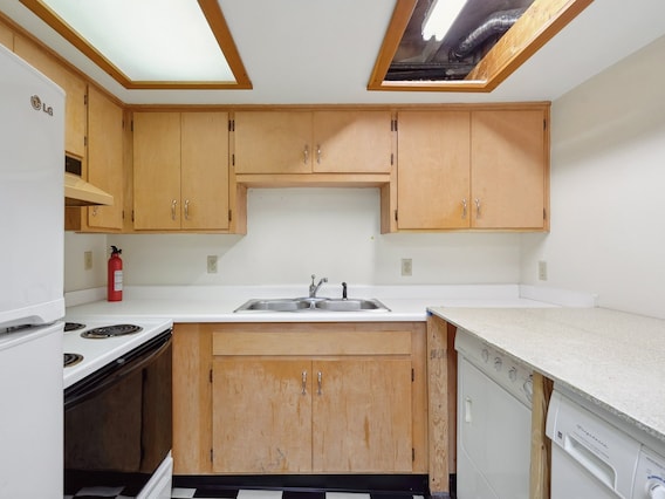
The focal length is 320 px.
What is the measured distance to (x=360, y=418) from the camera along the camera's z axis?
1614mm

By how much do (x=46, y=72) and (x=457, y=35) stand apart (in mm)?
1946

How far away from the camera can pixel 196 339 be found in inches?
62.1

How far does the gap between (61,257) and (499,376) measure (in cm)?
138

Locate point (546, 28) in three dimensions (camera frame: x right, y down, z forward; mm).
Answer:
(842, -874, 1301)

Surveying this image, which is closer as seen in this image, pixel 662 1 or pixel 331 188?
pixel 662 1

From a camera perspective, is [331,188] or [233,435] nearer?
[233,435]

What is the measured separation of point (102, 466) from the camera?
3.20 feet

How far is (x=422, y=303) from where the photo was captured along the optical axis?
193 cm

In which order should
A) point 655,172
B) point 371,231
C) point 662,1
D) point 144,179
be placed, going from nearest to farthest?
point 662,1, point 655,172, point 144,179, point 371,231

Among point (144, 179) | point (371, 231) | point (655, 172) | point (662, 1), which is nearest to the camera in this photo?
point (662, 1)

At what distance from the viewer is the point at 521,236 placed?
7.29 feet

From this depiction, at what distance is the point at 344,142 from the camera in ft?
6.19

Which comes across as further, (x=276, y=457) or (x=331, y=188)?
(x=331, y=188)

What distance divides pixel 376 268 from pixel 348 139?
86 centimetres

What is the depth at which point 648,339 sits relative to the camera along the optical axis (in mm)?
1130

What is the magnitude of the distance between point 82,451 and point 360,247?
1.69 meters

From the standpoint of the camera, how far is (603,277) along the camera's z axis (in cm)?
163

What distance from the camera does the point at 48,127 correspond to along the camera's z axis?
2.09ft

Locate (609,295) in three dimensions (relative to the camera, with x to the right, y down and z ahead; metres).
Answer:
(1.34, 0.23, 1.62)

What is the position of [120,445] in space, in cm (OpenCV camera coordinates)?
(-75, 69, 108)

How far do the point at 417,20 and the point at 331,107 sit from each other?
59 centimetres

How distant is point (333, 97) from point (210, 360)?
156 centimetres
